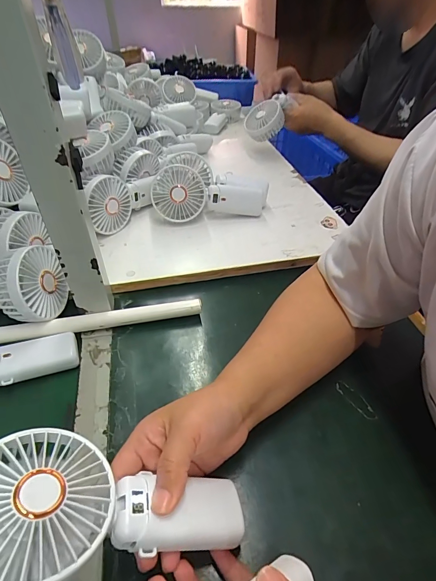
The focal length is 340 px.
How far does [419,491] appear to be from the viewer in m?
0.295

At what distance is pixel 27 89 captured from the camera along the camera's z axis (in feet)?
0.829

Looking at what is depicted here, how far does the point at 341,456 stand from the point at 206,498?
14.2 cm

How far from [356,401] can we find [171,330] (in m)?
0.226

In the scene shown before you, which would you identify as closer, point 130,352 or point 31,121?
point 31,121

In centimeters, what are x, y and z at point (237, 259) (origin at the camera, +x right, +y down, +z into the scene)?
(2.8, -4.5, 49.3)

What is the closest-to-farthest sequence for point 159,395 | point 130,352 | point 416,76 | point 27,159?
point 27,159 < point 159,395 < point 130,352 < point 416,76

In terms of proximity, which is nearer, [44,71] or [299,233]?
[44,71]

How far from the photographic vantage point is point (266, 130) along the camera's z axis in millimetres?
749

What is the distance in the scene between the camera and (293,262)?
0.502 meters

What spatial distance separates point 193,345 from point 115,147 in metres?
0.378

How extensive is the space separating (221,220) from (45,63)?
0.352 m

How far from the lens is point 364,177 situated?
919 millimetres

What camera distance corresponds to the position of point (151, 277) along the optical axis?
18.45 inches

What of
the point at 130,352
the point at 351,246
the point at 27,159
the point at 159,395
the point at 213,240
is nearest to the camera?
the point at 27,159

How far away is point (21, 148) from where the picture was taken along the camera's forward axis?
0.916ft

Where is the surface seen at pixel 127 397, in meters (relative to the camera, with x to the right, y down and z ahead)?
(-0.094, 0.111, 0.354)

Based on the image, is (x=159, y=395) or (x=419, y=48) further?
(x=419, y=48)

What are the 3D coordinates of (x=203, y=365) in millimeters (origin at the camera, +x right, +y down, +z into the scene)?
(-16, 85, 387)

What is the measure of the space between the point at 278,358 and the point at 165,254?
258mm

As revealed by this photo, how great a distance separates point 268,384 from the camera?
12.03 inches

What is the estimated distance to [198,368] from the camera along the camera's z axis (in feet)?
1.259

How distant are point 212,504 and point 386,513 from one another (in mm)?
154
